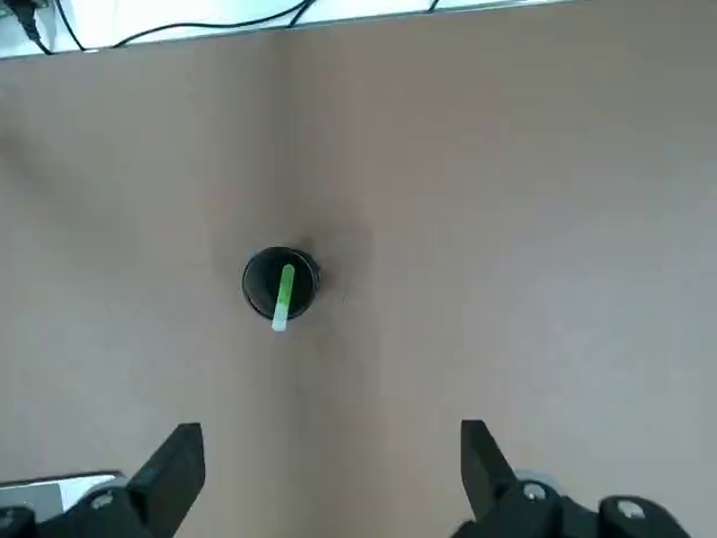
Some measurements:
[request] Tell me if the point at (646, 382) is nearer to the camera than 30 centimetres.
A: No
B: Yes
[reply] A
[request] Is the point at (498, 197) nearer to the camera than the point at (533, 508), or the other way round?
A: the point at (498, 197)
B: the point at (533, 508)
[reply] B
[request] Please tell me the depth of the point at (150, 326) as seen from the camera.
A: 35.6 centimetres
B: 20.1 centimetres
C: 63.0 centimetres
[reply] C
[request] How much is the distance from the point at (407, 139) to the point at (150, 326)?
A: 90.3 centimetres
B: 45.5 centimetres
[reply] B
